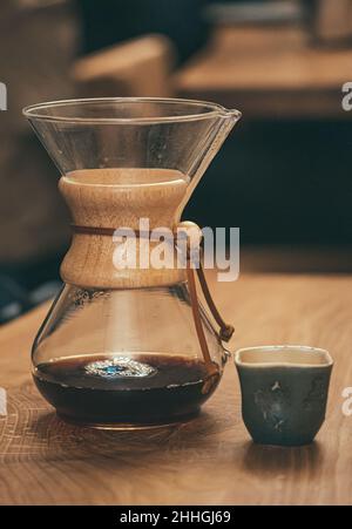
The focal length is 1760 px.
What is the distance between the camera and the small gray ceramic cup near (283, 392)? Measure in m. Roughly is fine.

1.11 metres

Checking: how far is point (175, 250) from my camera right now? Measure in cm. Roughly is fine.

114 centimetres

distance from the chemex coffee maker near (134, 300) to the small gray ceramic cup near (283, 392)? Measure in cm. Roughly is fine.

11 centimetres

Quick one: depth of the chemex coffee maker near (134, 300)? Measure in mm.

1139 millimetres

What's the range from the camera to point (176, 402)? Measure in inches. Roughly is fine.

45 inches

